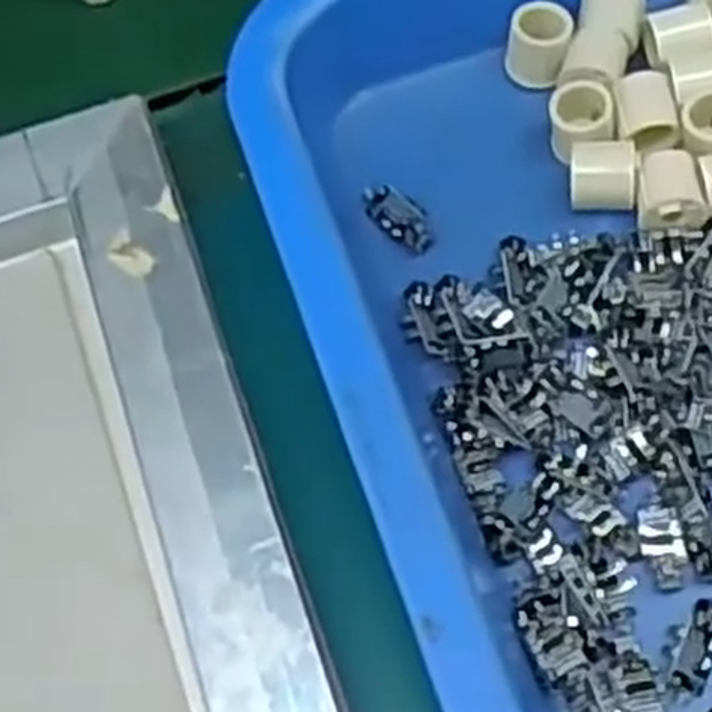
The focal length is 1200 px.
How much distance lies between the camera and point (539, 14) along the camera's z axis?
0.37 m

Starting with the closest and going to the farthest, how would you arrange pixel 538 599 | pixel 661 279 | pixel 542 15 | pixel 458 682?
pixel 458 682 < pixel 538 599 < pixel 661 279 < pixel 542 15

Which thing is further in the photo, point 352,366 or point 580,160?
point 580,160

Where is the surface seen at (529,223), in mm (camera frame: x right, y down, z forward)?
(51, -39, 354)

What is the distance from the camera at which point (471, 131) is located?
1.223 feet

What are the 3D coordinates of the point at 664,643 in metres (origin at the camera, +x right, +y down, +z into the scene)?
(0.079, 0.073, 0.301)

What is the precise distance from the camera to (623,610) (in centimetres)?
30.4

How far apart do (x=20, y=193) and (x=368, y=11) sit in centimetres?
11.7

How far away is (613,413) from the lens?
1.043 ft

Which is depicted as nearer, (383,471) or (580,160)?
(383,471)

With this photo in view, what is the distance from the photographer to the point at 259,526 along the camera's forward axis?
30.7 cm

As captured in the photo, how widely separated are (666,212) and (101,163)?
165mm

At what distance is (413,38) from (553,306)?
0.10m

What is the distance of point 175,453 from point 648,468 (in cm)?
12.5

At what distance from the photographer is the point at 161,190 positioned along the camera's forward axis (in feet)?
1.16

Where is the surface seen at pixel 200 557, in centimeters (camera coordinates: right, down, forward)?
(-3.9, 5.1, 30.5)

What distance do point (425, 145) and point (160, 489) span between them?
13.6cm

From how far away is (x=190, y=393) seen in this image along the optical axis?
0.32 m

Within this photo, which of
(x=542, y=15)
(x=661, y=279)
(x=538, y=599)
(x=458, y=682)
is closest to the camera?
(x=458, y=682)

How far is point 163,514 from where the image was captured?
1.030ft

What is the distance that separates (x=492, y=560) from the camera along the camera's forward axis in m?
0.31

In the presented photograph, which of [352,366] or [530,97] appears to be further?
[530,97]

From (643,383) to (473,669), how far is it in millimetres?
94
